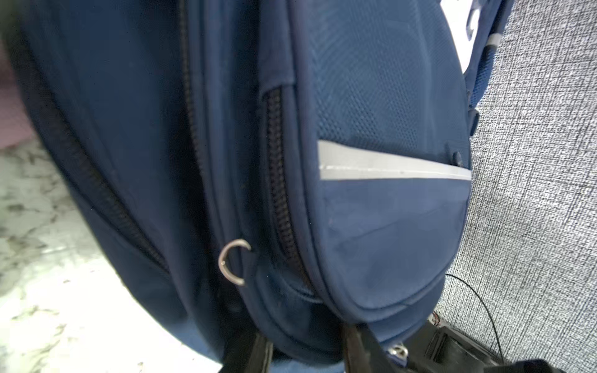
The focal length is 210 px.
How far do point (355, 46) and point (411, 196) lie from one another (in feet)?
0.204

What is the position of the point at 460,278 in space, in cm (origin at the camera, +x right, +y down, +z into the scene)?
(43.1, 23.2, 56.3)

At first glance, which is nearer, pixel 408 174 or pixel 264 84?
pixel 264 84

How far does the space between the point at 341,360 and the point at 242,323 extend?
4.3 cm

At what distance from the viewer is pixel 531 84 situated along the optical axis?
39.5 centimetres

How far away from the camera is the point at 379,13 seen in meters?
0.071

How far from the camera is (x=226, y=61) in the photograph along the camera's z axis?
5.2 cm

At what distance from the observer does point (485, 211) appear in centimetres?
49.0

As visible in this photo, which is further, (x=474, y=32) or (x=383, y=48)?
(x=474, y=32)

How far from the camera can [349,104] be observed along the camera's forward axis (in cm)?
6.3

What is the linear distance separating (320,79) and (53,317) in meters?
0.134

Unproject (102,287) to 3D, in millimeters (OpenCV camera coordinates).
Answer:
(-88, 42, 93)

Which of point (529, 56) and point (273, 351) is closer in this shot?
point (273, 351)

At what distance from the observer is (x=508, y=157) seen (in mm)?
441

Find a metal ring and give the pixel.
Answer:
(232, 261)

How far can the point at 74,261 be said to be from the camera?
84 mm

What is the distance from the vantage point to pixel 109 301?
0.096 meters

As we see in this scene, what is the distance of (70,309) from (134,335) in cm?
3.3
